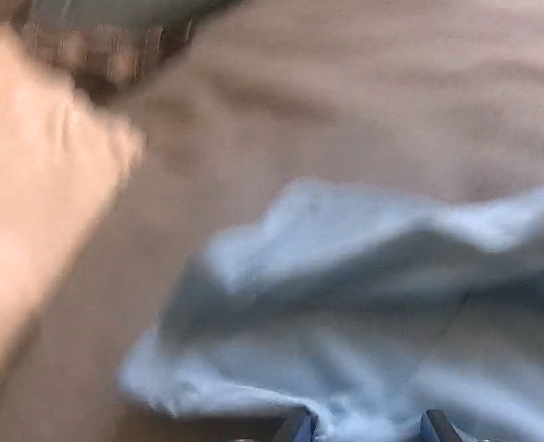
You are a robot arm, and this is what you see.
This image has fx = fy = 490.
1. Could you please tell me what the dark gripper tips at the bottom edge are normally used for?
Grasping and holding things
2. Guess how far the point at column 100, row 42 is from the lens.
Around 512 mm
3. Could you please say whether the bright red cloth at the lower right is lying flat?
The cloth at the lower right is light blue, not bright red.
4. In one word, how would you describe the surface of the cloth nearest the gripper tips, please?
Wrinkled
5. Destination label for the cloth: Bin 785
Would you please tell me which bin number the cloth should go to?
Bin 785
